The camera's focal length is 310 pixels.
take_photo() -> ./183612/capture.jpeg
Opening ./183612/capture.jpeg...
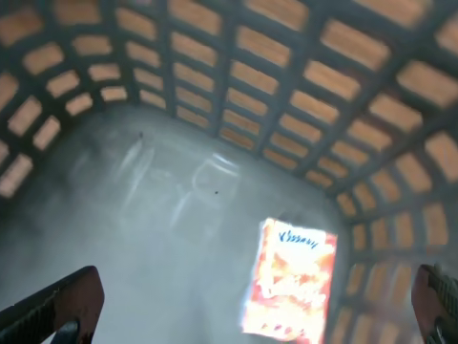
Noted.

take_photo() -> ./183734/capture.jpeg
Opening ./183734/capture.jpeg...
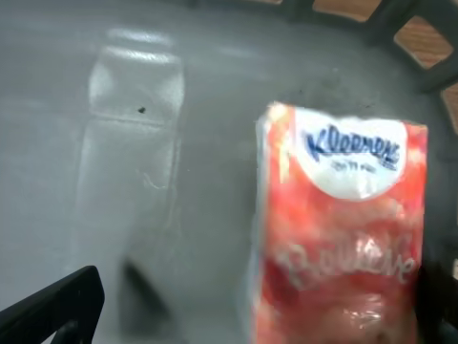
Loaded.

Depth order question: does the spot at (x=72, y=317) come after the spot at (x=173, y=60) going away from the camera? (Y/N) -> N
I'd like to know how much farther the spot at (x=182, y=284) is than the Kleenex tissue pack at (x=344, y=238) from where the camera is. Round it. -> 3 centimeters
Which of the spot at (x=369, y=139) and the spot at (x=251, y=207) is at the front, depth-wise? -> the spot at (x=369, y=139)
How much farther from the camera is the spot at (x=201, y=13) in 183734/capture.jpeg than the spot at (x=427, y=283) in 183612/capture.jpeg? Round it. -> 3 centimeters
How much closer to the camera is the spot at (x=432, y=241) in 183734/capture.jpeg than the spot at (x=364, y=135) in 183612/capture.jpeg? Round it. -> 5 centimeters
